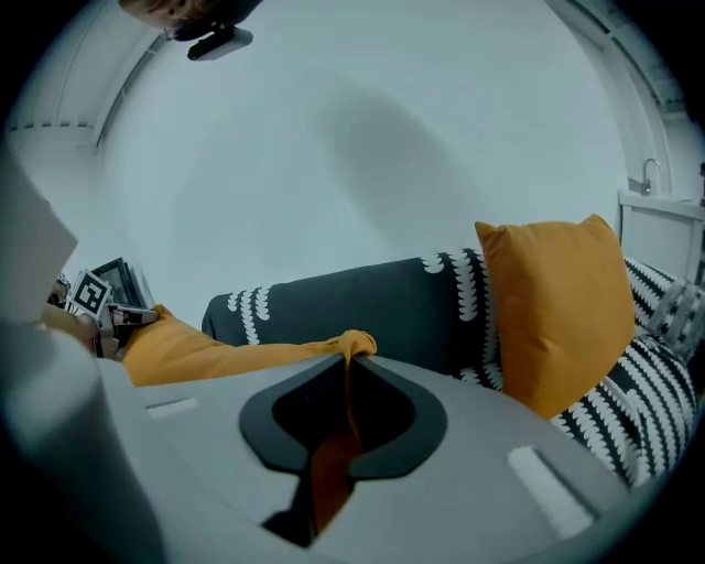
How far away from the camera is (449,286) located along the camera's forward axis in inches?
13.84

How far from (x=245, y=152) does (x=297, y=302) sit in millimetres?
496

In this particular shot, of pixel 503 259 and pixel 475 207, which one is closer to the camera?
pixel 503 259

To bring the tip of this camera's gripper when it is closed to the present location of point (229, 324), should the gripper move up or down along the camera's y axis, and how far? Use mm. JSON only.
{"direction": "down", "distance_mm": 97}

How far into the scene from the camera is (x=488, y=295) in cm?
33.2

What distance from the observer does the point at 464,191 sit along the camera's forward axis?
1.148ft

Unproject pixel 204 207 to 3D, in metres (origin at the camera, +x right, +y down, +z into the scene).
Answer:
(-0.543, -0.262, 0.459)

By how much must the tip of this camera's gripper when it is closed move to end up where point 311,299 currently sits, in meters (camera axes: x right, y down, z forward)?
(-0.101, -0.002, 0.311)

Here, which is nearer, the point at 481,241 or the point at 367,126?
the point at 481,241

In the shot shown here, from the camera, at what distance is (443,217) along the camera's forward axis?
37.8cm

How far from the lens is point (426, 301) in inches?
14.32

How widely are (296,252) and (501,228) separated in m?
0.476

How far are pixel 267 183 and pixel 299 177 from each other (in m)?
0.104

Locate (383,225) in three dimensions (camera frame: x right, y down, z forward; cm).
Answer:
(7.7, -13.7, 40.6)

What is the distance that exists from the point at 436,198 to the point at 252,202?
20.40 inches

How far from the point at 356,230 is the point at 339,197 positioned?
3.78 inches

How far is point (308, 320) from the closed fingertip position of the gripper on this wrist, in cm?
33.6

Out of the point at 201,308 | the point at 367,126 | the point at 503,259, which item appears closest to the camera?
the point at 503,259

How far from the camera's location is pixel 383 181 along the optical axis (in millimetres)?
376

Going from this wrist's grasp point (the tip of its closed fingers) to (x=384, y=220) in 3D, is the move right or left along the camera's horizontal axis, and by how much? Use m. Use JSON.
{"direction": "right", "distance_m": 0.087}

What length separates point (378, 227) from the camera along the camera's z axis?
0.409 meters

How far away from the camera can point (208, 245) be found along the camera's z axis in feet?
1.639

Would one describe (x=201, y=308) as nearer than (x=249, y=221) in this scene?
No

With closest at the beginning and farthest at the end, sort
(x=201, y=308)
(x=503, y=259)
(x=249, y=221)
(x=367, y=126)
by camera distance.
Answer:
(x=503, y=259) → (x=367, y=126) → (x=249, y=221) → (x=201, y=308)

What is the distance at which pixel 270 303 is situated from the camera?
443 mm

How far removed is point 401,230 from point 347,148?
0.257 m

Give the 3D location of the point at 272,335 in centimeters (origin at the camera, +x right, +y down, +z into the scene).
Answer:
(-23.4, 16.3, 44.1)
